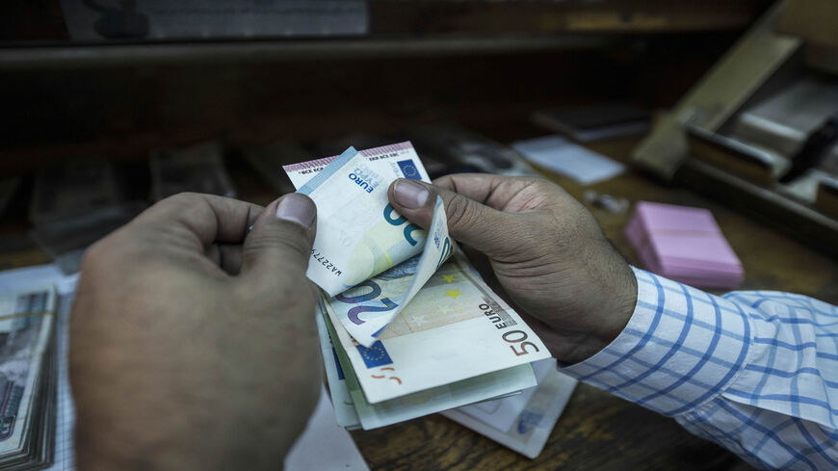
**Estimate the camera's range to the spot at pixel (573,11). No need to be exact. Don't use digits.**
forty-two centimetres

**Estimate the camera's range to the euro banknote located at (442,337). No need to be exact. Don't use digits.**
twenty-four centimetres

**Estimate the camera's range to the white paper located at (568,159). No need to be exact. Don't use digits.**
fifty-two centimetres

**Estimate the camera's range to the spot at pixel (437,333). No need to be exact. Don't use digits.**
twenty-four centimetres

**Estimate the camera's range to the spot at pixel (696,13). No need to be exact. Don't use digits.**
forty-nine centimetres

**Estimate the camera's range to the spot at pixel (438,81). No need to be exact. Don't use digits.**
fifty-seven centimetres

